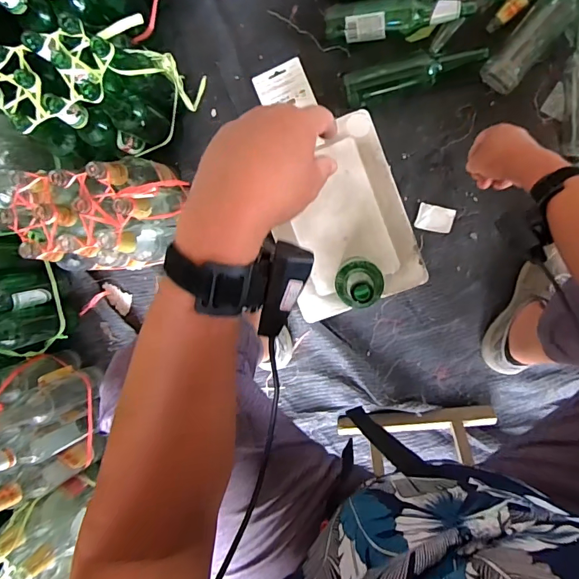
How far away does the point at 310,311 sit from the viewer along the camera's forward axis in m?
0.751

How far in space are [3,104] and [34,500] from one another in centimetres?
71.3

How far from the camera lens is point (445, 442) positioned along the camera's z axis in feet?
2.826

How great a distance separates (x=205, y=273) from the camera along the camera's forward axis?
27.4 centimetres

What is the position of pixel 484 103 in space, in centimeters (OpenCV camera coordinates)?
(37.7, -35.9, 80.5)

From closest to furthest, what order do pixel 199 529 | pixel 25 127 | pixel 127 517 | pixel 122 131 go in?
pixel 127 517, pixel 199 529, pixel 25 127, pixel 122 131

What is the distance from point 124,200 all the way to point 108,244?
2.98 inches

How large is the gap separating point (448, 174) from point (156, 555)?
0.789 m

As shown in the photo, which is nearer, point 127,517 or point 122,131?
point 127,517

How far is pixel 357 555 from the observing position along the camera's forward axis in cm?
33.3

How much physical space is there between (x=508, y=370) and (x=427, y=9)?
67.4cm

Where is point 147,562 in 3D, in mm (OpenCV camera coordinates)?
(-99, 191, 300)

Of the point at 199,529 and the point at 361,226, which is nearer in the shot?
the point at 199,529

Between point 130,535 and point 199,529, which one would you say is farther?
point 199,529

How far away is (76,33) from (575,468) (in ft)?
2.830

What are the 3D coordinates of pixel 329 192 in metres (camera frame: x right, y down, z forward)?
(0.071, -0.172, 0.740)

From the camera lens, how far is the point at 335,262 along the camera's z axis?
2.430 feet

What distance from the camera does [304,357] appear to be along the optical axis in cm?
88.6

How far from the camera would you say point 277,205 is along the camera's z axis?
0.288 m

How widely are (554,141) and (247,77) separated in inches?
23.77

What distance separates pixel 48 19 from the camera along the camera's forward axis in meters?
0.728

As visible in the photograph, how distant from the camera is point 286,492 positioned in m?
0.419

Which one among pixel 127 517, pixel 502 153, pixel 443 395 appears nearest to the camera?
pixel 127 517
